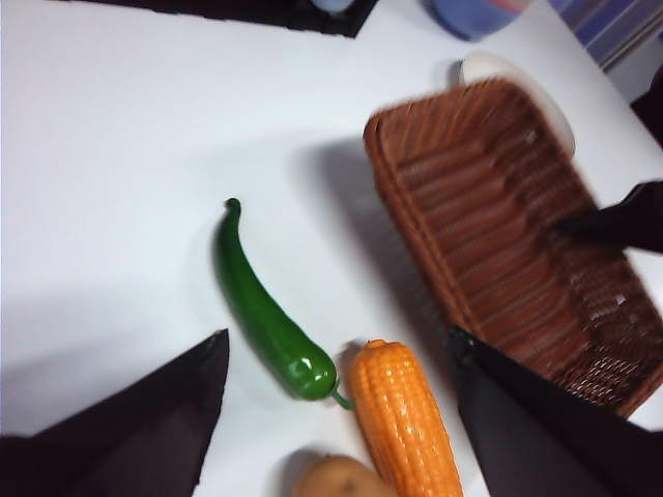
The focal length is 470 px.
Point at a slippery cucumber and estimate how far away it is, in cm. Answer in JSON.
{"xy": [265, 310], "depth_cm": 31.5}
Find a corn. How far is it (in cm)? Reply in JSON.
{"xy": [403, 418], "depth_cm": 29.8}
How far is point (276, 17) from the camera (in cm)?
50.8
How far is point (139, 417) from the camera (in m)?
0.084
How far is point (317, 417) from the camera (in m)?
0.327
